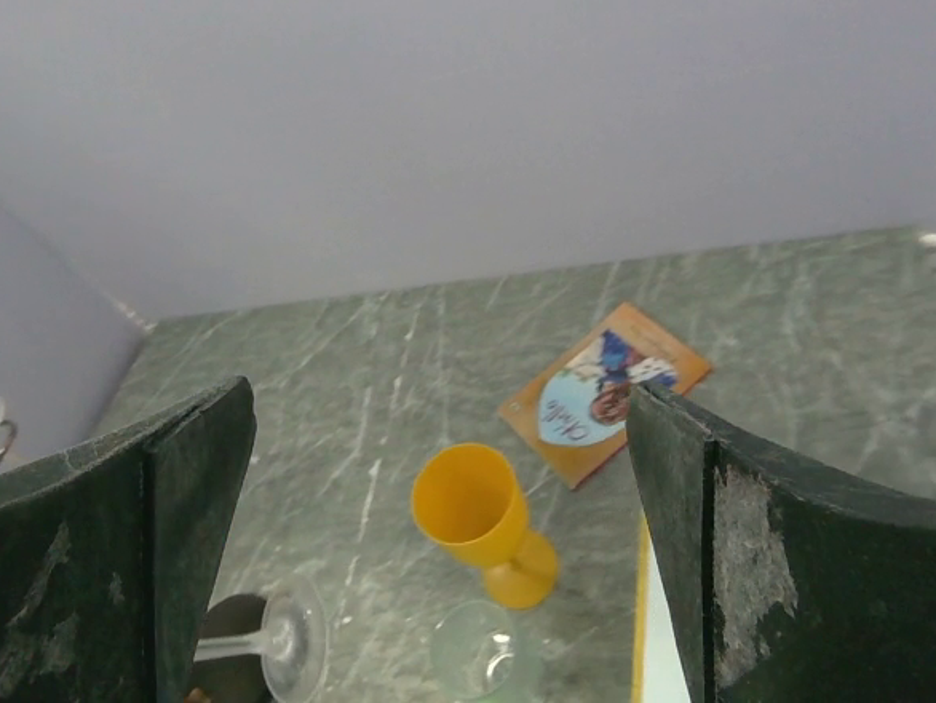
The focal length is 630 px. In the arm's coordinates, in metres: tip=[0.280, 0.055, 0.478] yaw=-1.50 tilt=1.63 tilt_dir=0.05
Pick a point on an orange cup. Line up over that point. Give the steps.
Orange cup: pixel (476, 520)
Where the gripper would land: below the image
Offset right in the image ≈ -0.121 m
Offset up in the image ≈ 0.149 m
Image right, in the arm's axes = (cos(yaw), sin(yaw)) = (cos(-1.50), sin(-1.50)) = (0.071, -0.997)
Image up, in the arm's axes = (-sin(yaw), cos(yaw)) = (0.997, 0.071)
Move = offset right × image right + offset up × image up = -0.121 × (0.071, -0.997) + 0.149 × (0.997, 0.071) = (0.140, 0.131) m
New position = tip + move = (0.280, 0.055) + (0.140, 0.131) = (0.420, 0.186) m
Distance to move = √(0.140² + 0.131²) = 0.192 m
Lined up before the move (within 0.02 m)? 0.192 ≥ 0.02, so no
